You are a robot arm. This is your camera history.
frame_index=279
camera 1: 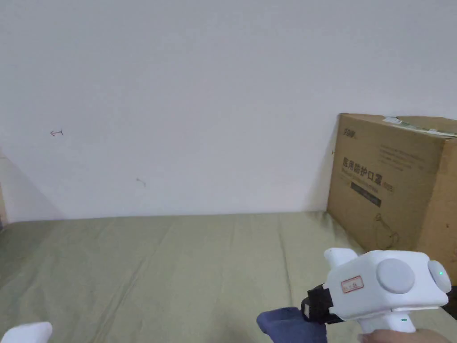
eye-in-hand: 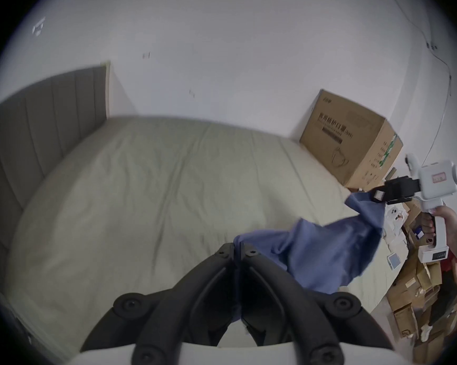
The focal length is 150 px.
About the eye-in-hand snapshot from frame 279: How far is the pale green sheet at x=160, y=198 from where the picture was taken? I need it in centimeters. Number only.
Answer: 37.8
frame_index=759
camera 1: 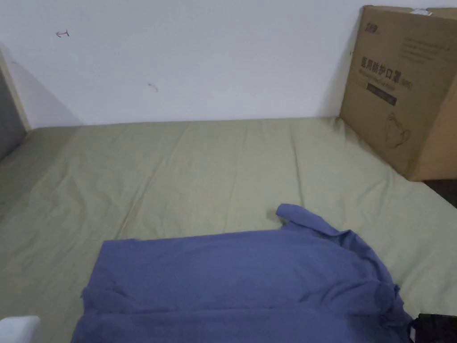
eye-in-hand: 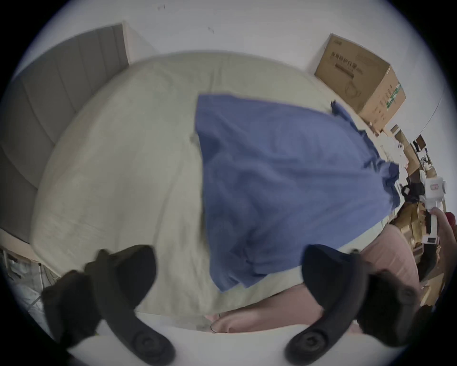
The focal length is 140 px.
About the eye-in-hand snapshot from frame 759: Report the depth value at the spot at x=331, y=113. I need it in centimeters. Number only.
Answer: 36.4
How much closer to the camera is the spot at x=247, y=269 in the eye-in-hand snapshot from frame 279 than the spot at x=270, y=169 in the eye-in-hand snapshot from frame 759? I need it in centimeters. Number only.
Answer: 12.4
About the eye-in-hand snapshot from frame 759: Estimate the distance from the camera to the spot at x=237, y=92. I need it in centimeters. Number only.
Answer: 29.5
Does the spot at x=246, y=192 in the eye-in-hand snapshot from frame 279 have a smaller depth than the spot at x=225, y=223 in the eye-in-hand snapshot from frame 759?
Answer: No.
